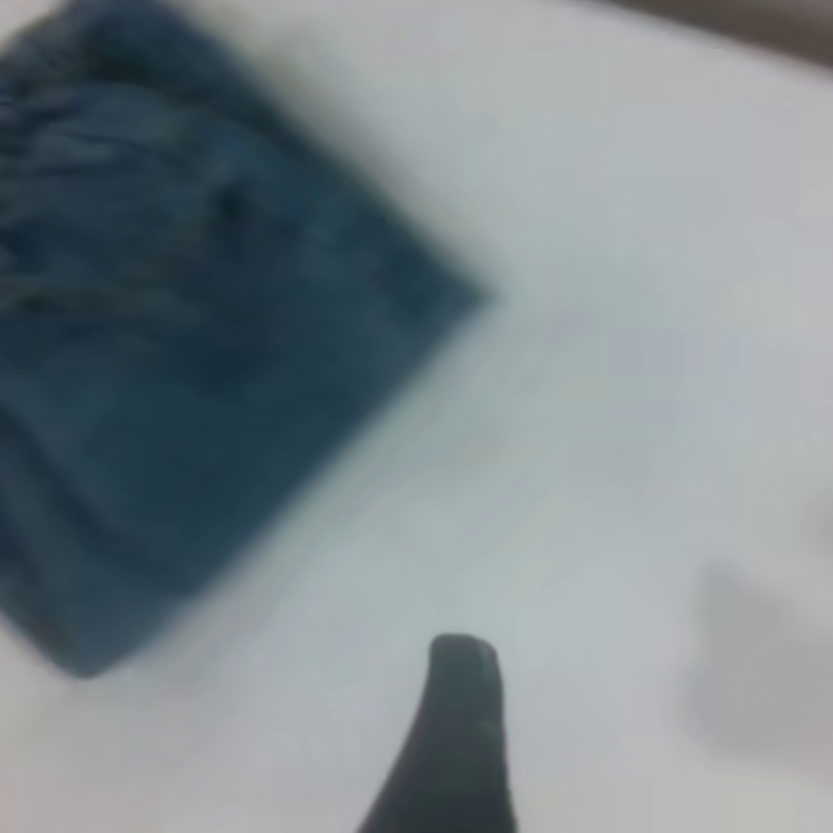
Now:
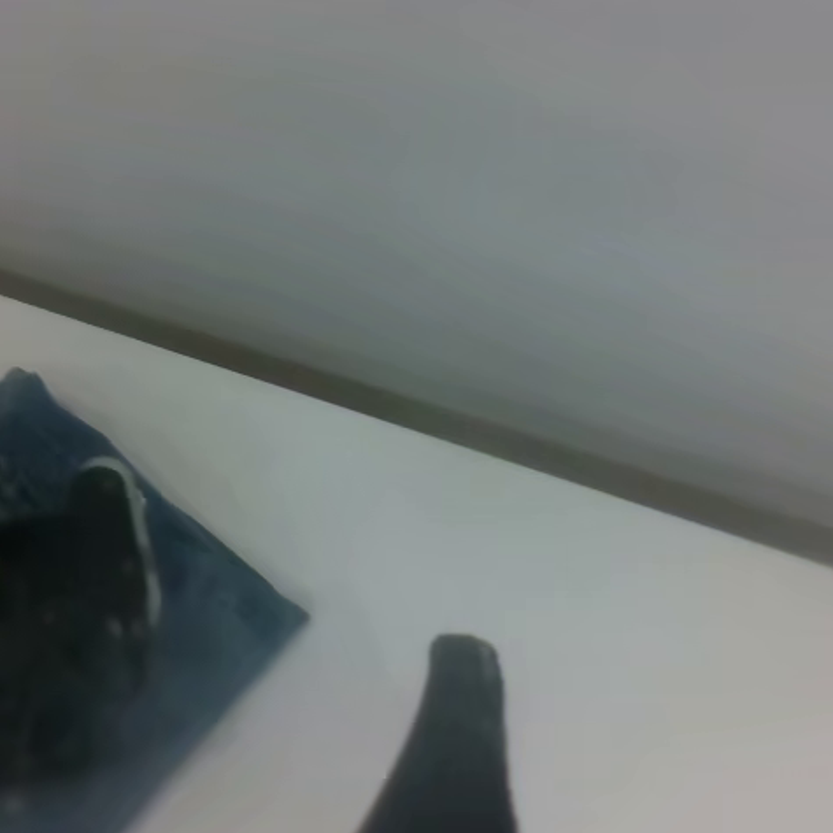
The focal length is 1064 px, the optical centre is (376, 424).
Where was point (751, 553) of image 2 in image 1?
out of view
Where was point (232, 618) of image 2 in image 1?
[415, 341]
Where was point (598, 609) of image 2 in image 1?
out of view
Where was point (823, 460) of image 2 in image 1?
out of view
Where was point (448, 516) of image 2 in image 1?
[746, 187]
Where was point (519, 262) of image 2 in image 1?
out of view
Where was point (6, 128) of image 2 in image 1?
out of view
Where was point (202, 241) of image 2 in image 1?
out of view
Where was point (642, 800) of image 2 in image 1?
out of view
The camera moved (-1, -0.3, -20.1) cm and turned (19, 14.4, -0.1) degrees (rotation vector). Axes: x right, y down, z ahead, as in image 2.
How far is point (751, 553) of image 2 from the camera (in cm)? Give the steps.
In image 1: out of view, so can't triangulate
Estimated depth ≈ 63.5 cm
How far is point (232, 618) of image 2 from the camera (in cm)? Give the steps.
In image 1: (415, 341)
Lens distortion: small
With the camera's turn undone = (415, 341) rotated by (-19, -14.4, 0.1) degrees = (138, 704)
Parallax in x = 138 - 232 = -94 px
Pixels from centre = 138 - 376 = -238 px
Depth = (focal length · move right - pixels from centre · move ahead) / parallax = (1064 · (-1) - (-238) · (-20.1)) / (-94) = (-1064 - 4783.8) / (-94) = -5847.8 / (-94) = 62.2 cm
